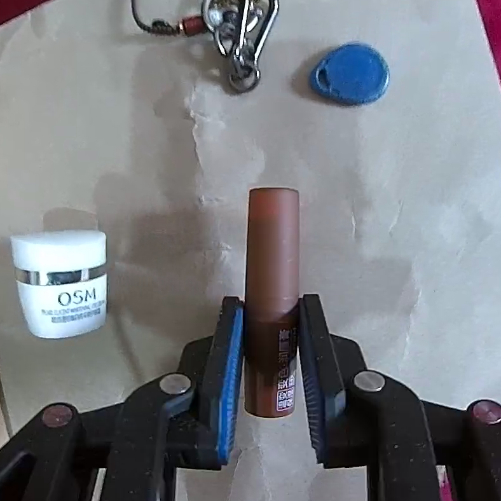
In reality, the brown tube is 16 millimetres wide.
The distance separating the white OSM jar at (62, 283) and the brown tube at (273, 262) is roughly 73 millimetres.
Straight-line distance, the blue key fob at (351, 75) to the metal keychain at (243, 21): 48 millimetres.
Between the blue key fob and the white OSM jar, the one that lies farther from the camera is the blue key fob.
